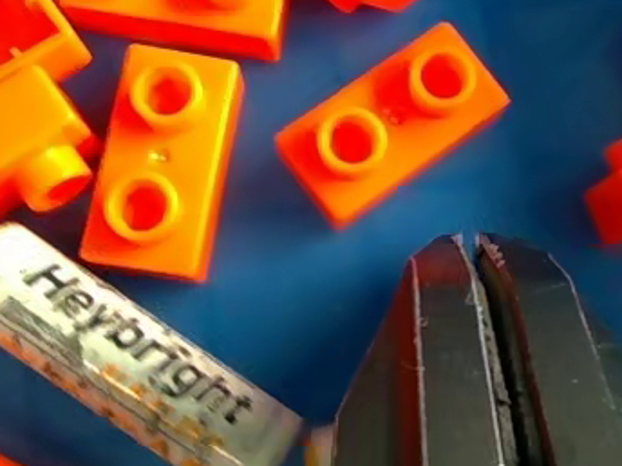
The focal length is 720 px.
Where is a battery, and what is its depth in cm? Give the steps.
Location: (13, 288)
Edge pixels: (89, 407), (151, 316)
Span in pixels = sqrt((151 - 89)^2 + (407 - 316)^2) = 110 px
Real span: about 1.4 cm
Depth = focal length * real span / span in pixels = 720 * 1.4 / 110 = 9.2 cm
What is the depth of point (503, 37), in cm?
11.7
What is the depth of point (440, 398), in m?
0.063
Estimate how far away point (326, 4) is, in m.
0.115
